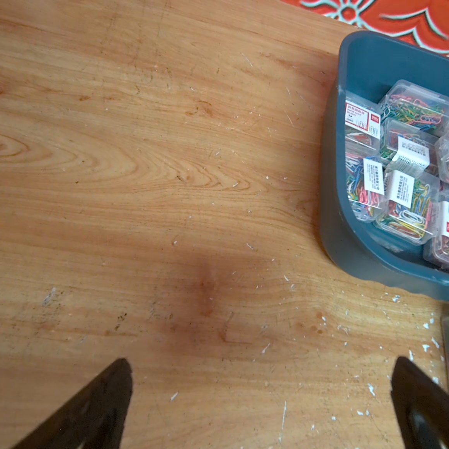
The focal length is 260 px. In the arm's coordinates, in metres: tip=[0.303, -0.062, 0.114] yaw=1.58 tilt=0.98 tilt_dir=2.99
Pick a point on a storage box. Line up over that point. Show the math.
Storage box: pixel (339, 209)
Where the gripper would land: (229, 372)
Offset right in the picture ~ 0.059 m
Offset up in the picture ~ 0.088 m
Picture right, in the arm's axes = (cos(yaw), sin(yaw)) = (cos(1.58), sin(1.58)) = (-0.009, 1.000)
Picture up, in the arm's axes = (-sin(yaw), cos(yaw)) = (-1.000, -0.009)
Move = offset right * picture right + offset up * picture up = 0.059 * (-0.009, 1.000) + 0.088 * (-1.000, -0.009) = (-0.089, 0.058) m
Target = tip + move = (0.303, -0.062) + (-0.089, 0.058) = (0.214, -0.004) m
Distance to move = sqrt((-0.089)**2 + 0.058**2) = 0.106 m
Lined up already (within 0.02 m)? 0.106 >= 0.02, so no
